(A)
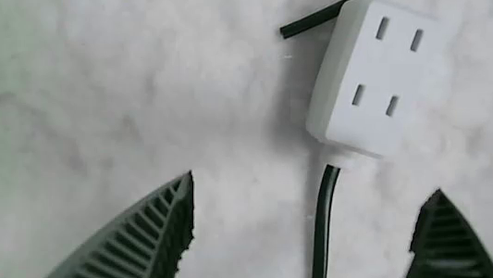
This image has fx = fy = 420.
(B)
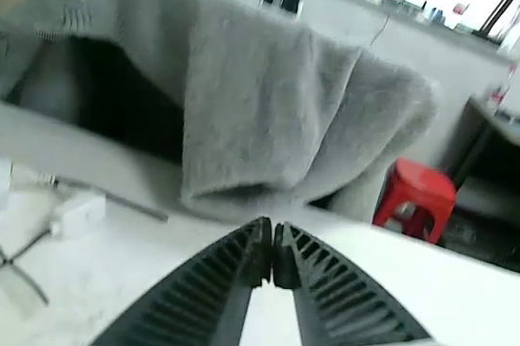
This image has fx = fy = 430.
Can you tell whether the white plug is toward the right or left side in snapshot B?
left
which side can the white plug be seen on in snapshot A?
right
